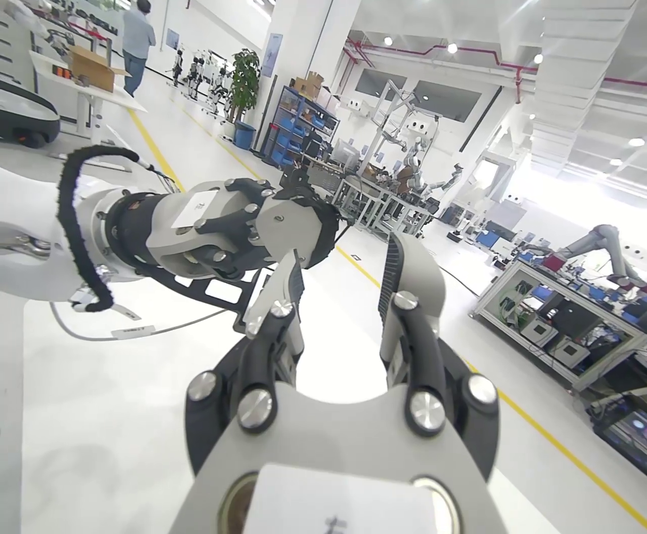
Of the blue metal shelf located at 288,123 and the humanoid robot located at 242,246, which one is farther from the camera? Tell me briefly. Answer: The blue metal shelf is further away.
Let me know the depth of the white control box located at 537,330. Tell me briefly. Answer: 260.5 centimeters, roughly.
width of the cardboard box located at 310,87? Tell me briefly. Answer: Approximately 52.2 centimeters.
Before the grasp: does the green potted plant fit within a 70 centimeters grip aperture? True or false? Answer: true
